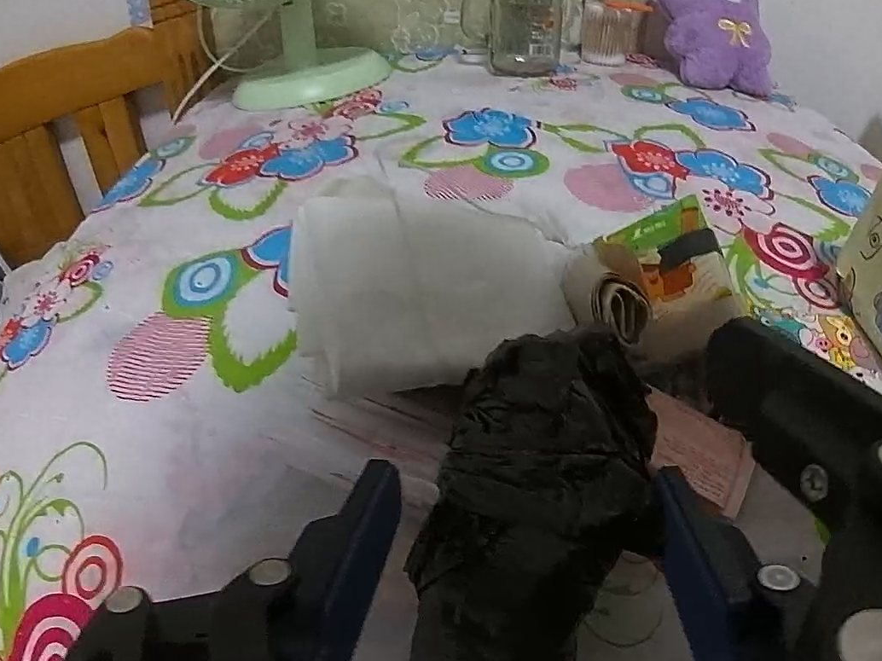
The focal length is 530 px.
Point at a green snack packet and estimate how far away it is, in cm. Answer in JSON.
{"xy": [685, 260], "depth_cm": 18.8}
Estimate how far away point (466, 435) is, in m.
0.121
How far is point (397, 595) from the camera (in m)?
0.135
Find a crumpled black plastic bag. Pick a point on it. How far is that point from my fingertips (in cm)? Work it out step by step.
Where the fingertips would meet: pixel (519, 472), depth ≈ 13.1 cm
Crumpled black plastic bag: pixel (532, 507), depth ≈ 10.7 cm
Ahead = object depth − fingertip depth = 10.7 − 13.1 = -2.4 cm
Right of the fingertips ≈ 0.3 cm
Down from the fingertips ≈ 0.2 cm
Straight-line distance = √(ahead² + right² + down²) = √((-2.4)² + 0.3² + 0.2²) = 2.4 cm
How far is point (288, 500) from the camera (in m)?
0.154
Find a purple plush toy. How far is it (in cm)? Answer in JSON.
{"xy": [715, 13], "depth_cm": 47.5}
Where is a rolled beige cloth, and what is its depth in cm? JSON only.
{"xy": [613, 299], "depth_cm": 15.7}
